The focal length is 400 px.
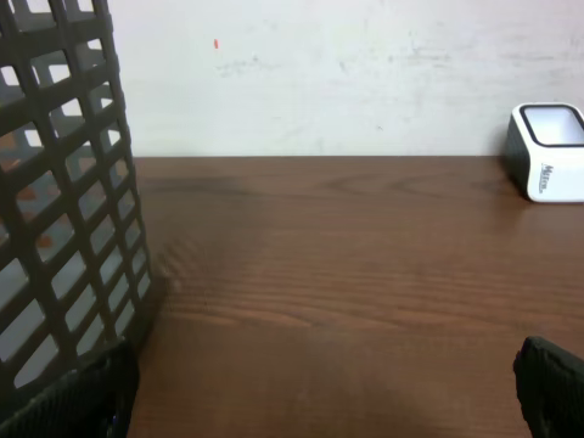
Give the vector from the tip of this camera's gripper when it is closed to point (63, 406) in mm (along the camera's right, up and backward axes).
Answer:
(-49, -1, 19)

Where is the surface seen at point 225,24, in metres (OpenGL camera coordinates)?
(-0.089, 0.264, -0.543)

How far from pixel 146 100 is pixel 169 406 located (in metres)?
0.480

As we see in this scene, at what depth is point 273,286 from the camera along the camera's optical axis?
1.214 feet

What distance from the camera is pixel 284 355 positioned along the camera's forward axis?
0.990ft

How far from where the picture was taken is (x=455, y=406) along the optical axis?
0.251 meters

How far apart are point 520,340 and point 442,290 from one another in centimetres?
7.5

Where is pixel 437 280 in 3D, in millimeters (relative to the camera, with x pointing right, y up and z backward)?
(134, -57, -355)

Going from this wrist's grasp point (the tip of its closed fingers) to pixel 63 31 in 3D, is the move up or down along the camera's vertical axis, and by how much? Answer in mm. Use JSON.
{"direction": "up", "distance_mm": 125}

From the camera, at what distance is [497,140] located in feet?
1.855

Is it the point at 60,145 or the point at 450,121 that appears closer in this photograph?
the point at 60,145

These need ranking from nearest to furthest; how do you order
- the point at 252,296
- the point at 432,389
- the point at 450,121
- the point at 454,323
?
the point at 432,389 → the point at 454,323 → the point at 252,296 → the point at 450,121

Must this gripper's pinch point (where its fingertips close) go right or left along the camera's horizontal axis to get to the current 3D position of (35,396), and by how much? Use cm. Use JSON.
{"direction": "left", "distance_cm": 5.0}

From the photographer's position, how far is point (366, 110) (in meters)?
0.572

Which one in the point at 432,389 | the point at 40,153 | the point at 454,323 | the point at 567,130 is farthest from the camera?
the point at 567,130

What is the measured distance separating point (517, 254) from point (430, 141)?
25.8 centimetres

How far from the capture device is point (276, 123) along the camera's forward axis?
604 mm

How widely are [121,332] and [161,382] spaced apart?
0.049 meters

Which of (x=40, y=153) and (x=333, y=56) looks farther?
(x=333, y=56)

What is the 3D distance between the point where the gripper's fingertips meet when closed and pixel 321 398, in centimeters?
19.4

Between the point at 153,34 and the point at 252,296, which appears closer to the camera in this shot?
the point at 252,296

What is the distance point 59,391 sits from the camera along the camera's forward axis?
2.93 inches

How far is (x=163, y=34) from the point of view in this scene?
0.563 meters

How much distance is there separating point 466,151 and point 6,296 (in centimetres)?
57.6

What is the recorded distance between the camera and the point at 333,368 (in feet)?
0.942

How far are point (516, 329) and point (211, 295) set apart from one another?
0.857 feet

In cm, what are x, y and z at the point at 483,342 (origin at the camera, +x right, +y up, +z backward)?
(14.7, -9.5, -29.1)
